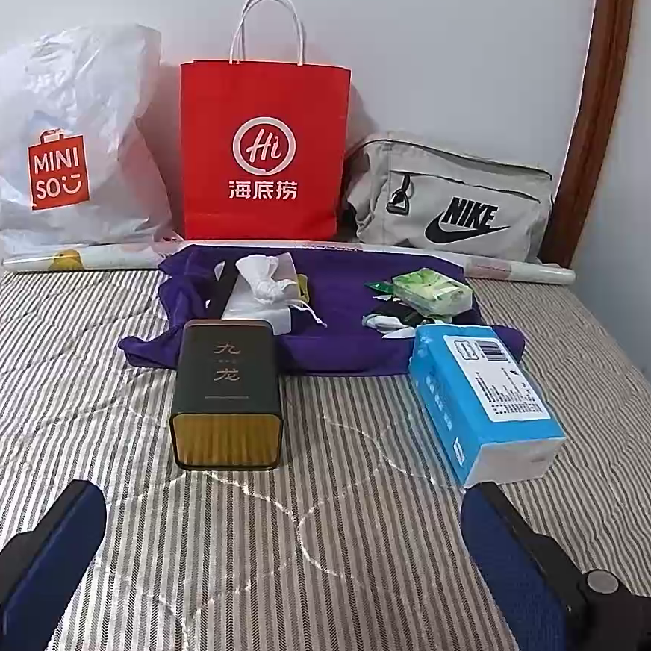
<question>Next, the distance between the rolled sheet at [89, 258] and the green tissue pack at [430, 291]. A rough figure will do.</question>
<answer>44 cm.</answer>
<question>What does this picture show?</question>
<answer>A two-fingered gripper is open above a striped quilted surface with a dark tin, a blue-and-white pack, a purple cloth holding small items, and several bags against a wall.</answer>
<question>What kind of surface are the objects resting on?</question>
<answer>They are on a striped, quilted fabric surface that looks like a bed or mattress.</answer>
<question>The dark tin at [226, 396] width? A rough figure will do.</question>
<answer>8 cm.</answer>
<question>Report the depth value at the rolled sheet at [89, 258]. A rough figure will do.</question>
<answer>58 cm.</answer>
<question>which of the dark tin at [226, 396] and the purple cloth at [335, 340] does the camera see from farther away</question>
<answer>The purple cloth.</answer>
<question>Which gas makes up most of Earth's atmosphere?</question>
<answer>Nitrogen makes up most of Earth's atmosphere.</answer>
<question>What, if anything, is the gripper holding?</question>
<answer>Nothing</answer>
